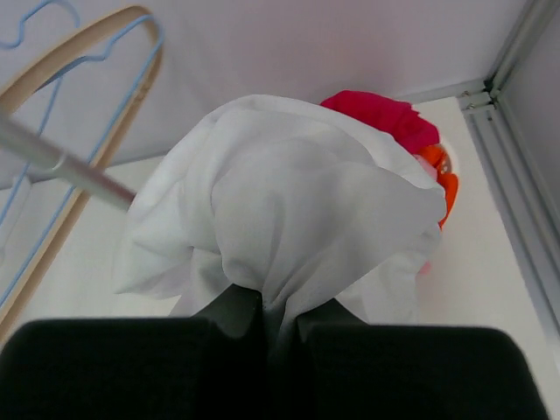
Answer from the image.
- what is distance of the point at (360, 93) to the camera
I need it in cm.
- It's 55.3 cm away.
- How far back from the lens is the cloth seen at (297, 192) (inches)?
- It's about 4.1 in away.
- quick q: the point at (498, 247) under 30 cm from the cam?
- no
